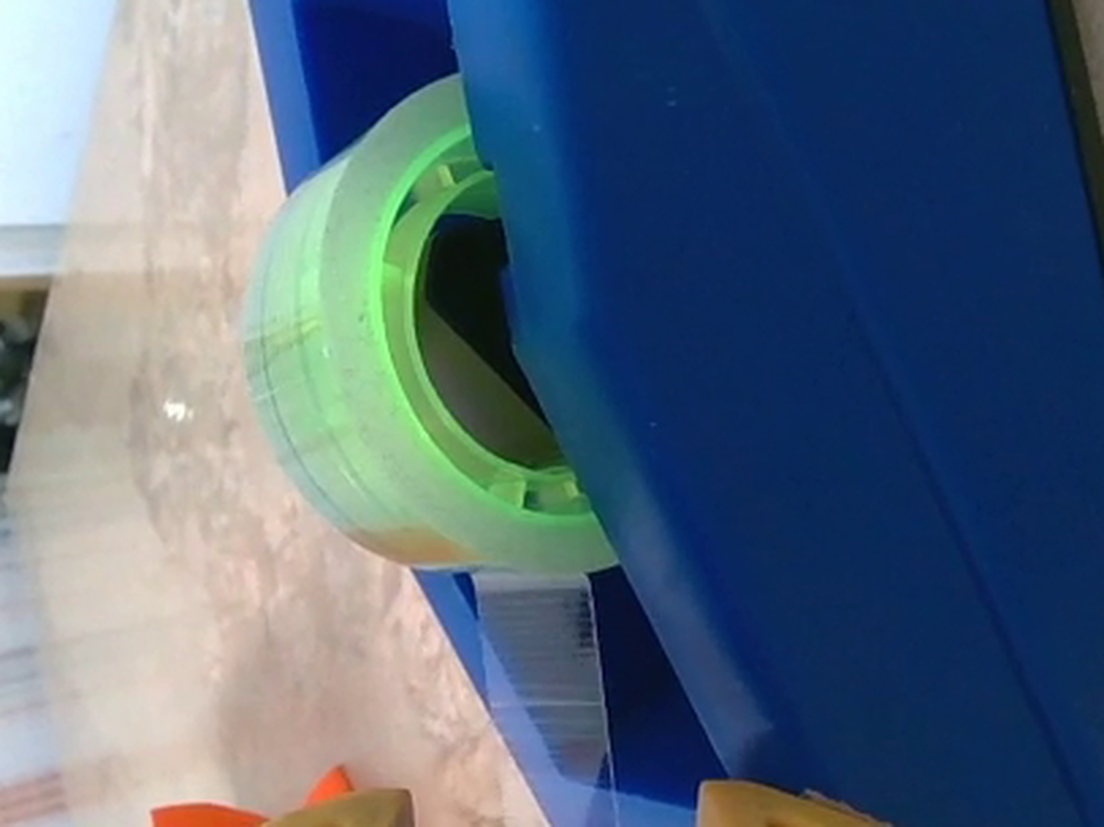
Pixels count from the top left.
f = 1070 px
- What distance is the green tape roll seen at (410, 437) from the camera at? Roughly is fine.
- 8 cm.
